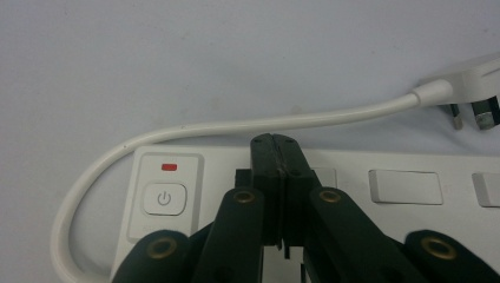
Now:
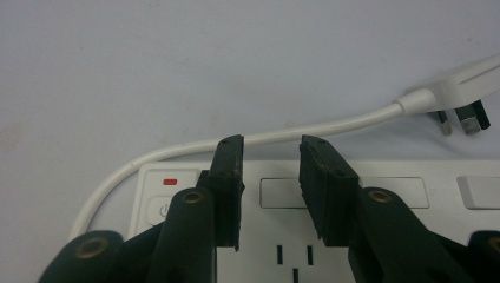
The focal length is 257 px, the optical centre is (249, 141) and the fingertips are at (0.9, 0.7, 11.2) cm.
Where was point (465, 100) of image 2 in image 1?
[485, 94]
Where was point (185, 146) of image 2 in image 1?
[184, 129]
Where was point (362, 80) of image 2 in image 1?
[374, 68]
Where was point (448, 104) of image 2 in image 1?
[467, 97]
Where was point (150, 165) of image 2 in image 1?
[146, 148]
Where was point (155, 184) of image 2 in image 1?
[152, 169]
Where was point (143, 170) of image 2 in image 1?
[138, 153]
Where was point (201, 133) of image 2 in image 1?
[201, 116]
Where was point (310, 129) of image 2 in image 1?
[318, 117]
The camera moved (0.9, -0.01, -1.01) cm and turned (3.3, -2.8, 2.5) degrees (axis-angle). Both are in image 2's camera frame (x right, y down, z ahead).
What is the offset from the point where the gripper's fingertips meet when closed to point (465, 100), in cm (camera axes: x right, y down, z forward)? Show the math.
Match in image 1: (485, 94)
Lens distortion: small
Corrected for the turn = (485, 94) rotated by (-3.3, 2.8, -2.5) degrees = (505, 96)
Parallax in x = 505 - 465 = 40 px
Pixels from centre = 505 - 249 = 256 px
Depth = (focal length * move right - pixels from centre * move ahead) / parallax = (257 * 0.9 - 256 * (-1.01)) / 40 = (231.3 - (-258.56)) / 40 = 489.86 / 40 = 12.2 cm
Right of the camera = (x - centre x) * depth / focal length = (465 - 249) * 12.2 / 257 = 10.3 cm
Down from the camera = (y - centre y) * depth / focal length = (100 - 141) * 12.2 / 257 = -1.9 cm
Offset = (right, down, depth) - fingertips = (10.3, -1.9, 12.2) - (0.9, 0.7, 11.2) = (9.4, -2.6, 1.0) cm
Between the fingers? no
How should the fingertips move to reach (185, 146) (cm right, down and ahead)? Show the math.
Match in image 1: (184, 129)
Lens distortion: small
Corrected for the turn = (184, 129) rotated by (-3.3, 2.8, -2.5) degrees = (197, 146)
Parallax in x = 197 - 185 = 12 px
Pixels from centre = 197 - 249 = -52 px
Depth = (focal length * move right - pixels from centre * move ahead) / parallax = (257 * 0.9 - (-52) * (-1.01)) / 12 = (231.3 - 52.52) / 12 = 178.78 / 12 = 14.9 cm
Right of the camera = (x - centre x) * depth / focal length = (185 - 249) * 14.9 / 257 = -3.7 cm
Down from the camera = (y - centre y) * depth / focal length = (146 - 141) * 14.9 / 257 = 0.3 cm
Offset = (right, down, depth) - fingertips = (-3.7, 0.3, 14.9) - (0.9, 0.7, 11.2) = (-4.6, -0.4, 3.7) cm
Between the fingers? no
